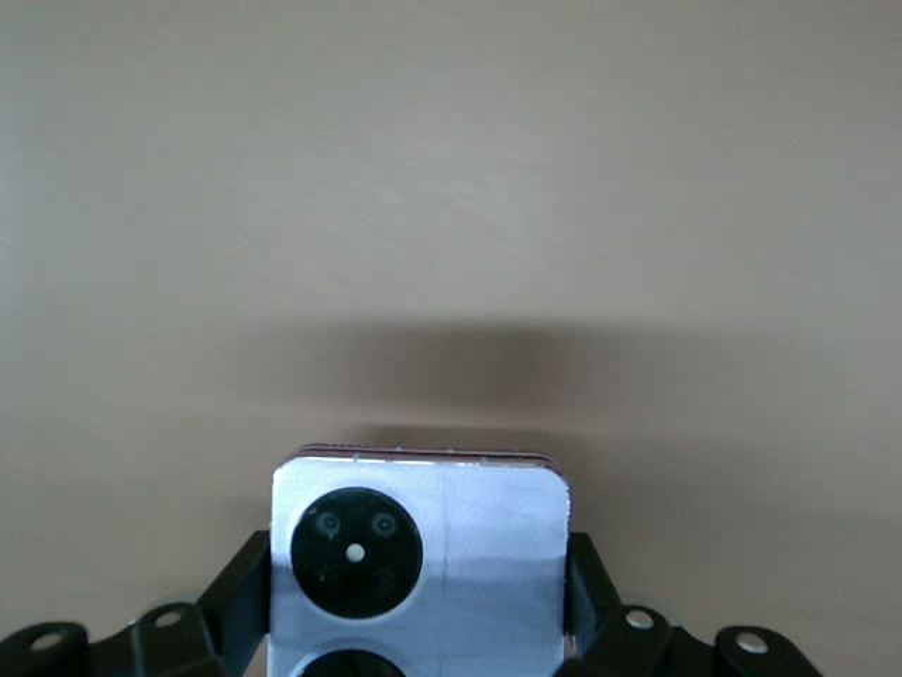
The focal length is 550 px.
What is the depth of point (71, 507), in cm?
20.6
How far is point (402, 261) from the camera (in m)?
0.193
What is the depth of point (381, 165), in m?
0.189
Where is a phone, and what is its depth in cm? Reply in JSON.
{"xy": [420, 560], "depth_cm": 13.1}
